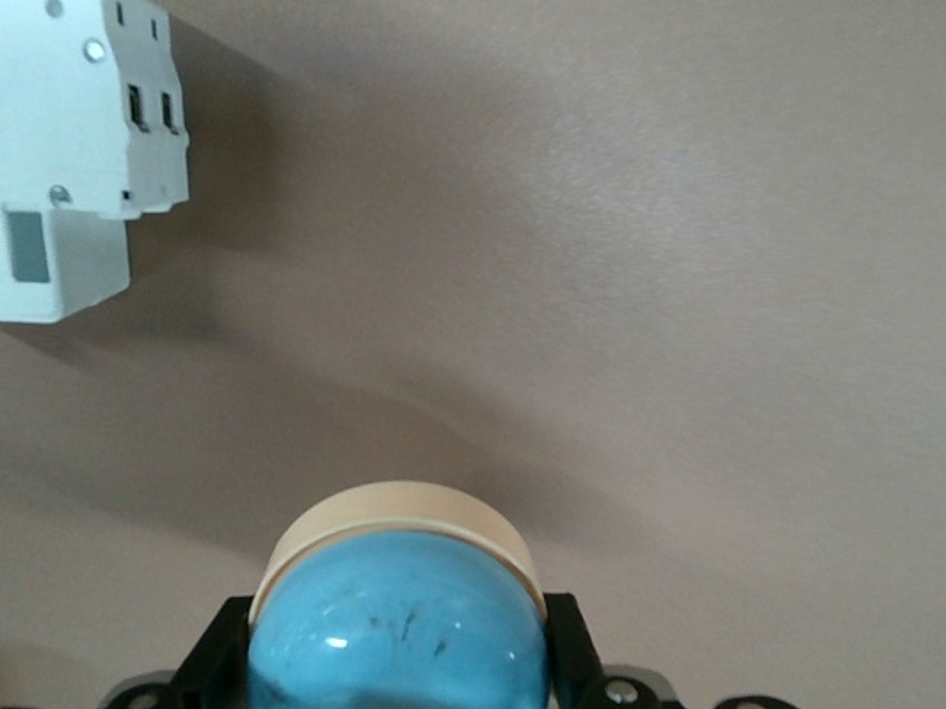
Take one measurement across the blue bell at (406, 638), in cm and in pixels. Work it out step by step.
Physical size ≈ 5.6 cm
Opposite edges: (249, 638), (545, 638)
Size in pixels = 545 − 249 = 296 px
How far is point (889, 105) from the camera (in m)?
0.165
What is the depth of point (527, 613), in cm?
12.8
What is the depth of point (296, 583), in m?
0.126
